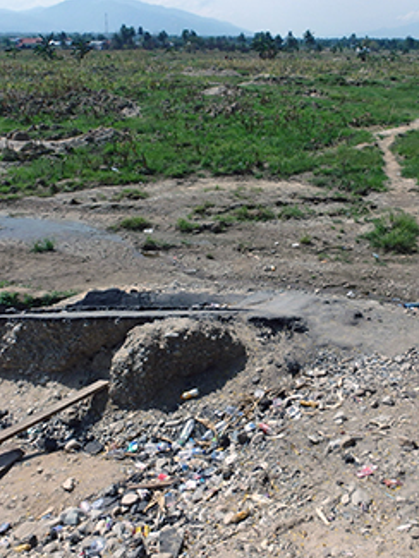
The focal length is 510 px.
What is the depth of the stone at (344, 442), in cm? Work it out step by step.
Endpoints: (326, 447), (358, 438)
Actual size ≈ 30.7 cm
Size in the image = sqrt((358 - 326)^2 + (447 - 438)^2) = 33 px
Distance = focal length * actual size / size in the image = 510 * 30.7 / 33 = 474.5 cm
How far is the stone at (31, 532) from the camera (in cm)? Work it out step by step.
Endpoints: (12, 534), (50, 531)
Actual size ≈ 33.6 cm
Size in the image = sqrt((50 - 12)^2 + (534 - 531)^2) = 38 px
Distance = focal length * actual size / size in the image = 510 * 33.6 / 38 = 450.9 cm
